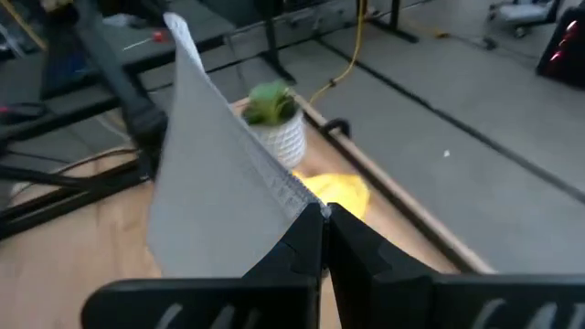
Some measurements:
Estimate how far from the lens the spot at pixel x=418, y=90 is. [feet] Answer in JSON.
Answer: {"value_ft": 8.0}
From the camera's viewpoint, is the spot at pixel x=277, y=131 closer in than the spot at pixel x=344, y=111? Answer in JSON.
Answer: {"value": true}
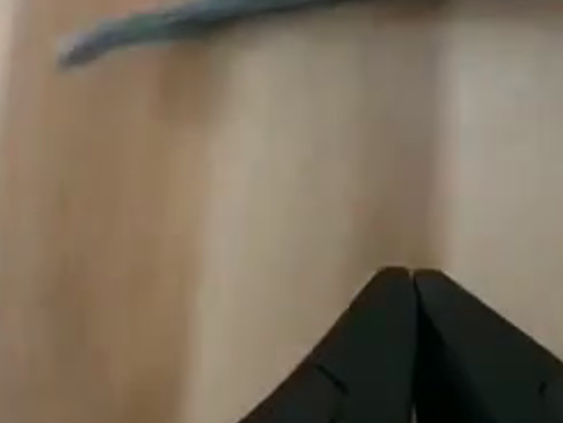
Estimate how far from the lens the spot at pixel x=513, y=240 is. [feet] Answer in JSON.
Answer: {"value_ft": 0.4}
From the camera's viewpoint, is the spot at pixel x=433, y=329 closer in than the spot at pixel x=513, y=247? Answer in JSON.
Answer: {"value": true}
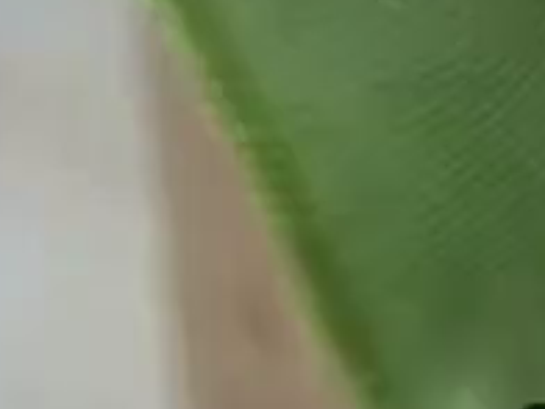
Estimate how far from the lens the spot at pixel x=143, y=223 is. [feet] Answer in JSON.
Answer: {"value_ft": 0.6}
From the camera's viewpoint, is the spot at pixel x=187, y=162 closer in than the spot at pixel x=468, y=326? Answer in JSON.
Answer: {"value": false}
